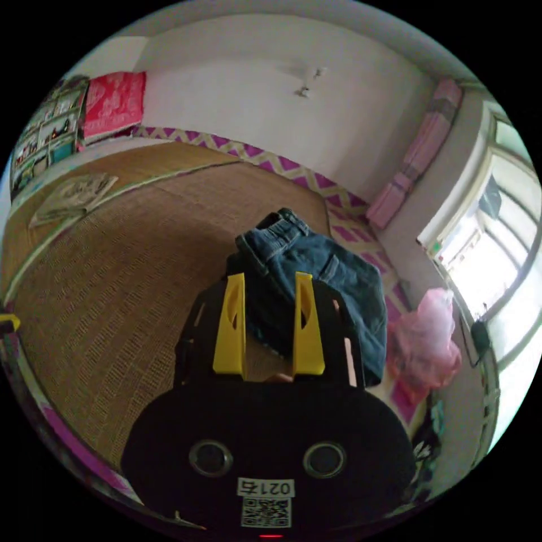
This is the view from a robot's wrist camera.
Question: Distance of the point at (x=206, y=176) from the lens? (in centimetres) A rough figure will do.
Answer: 87 centimetres

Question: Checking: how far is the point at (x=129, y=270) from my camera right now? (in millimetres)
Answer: 321 millimetres

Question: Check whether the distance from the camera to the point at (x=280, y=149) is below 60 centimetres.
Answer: no

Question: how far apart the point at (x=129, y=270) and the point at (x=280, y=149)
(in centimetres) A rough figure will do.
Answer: 187 centimetres

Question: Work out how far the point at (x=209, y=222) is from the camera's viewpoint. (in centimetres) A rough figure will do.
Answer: 57 centimetres

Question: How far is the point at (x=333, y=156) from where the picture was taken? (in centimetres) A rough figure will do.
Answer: 139 centimetres

